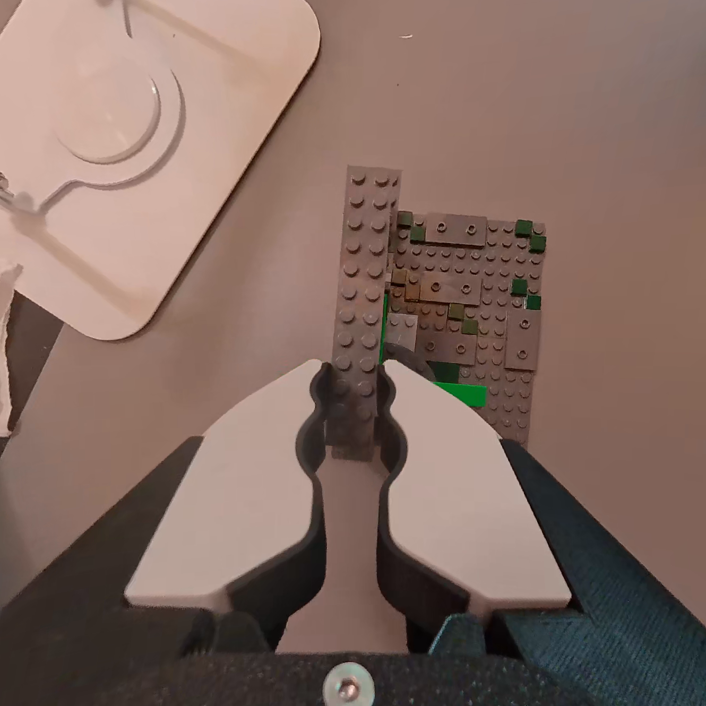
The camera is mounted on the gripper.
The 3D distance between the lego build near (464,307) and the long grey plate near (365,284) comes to 4 inches.
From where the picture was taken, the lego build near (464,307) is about 9 inches away.
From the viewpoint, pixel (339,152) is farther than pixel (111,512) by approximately 7 inches.
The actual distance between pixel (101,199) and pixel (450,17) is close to 9 inches.
